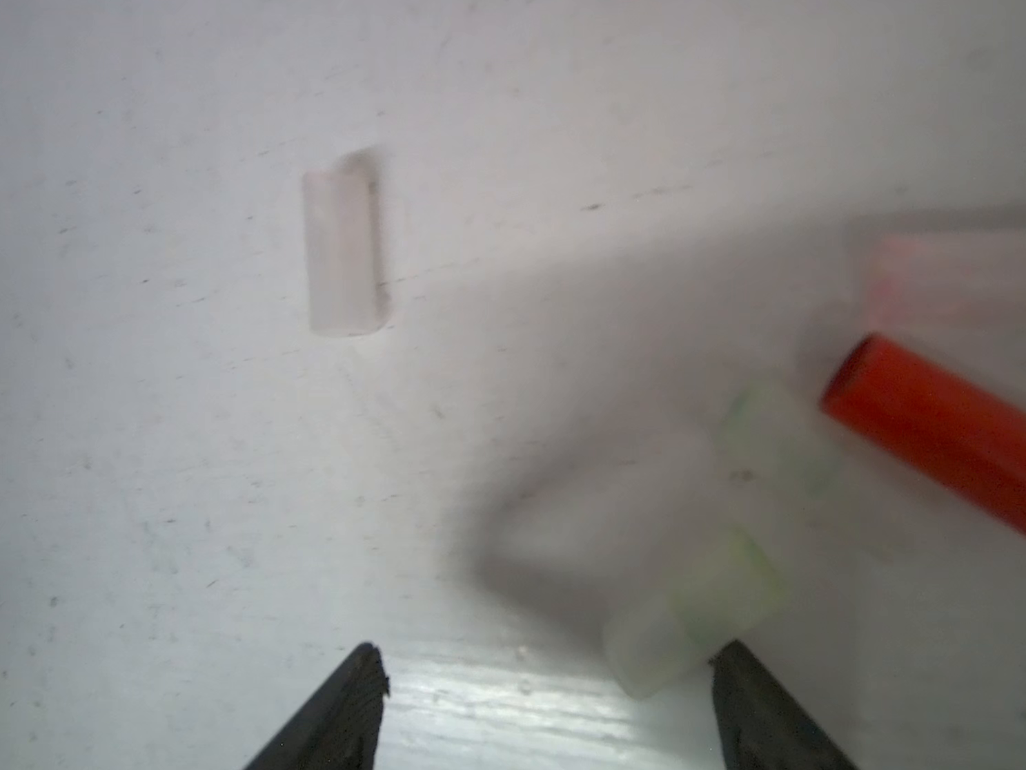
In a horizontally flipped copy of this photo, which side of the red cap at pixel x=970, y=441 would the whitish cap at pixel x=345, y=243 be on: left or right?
right
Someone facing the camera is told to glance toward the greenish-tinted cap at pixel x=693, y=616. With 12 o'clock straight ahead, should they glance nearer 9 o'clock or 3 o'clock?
9 o'clock
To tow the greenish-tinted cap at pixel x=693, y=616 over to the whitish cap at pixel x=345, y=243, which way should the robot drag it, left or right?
left
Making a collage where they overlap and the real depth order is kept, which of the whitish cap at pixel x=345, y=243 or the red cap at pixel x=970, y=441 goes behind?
the whitish cap
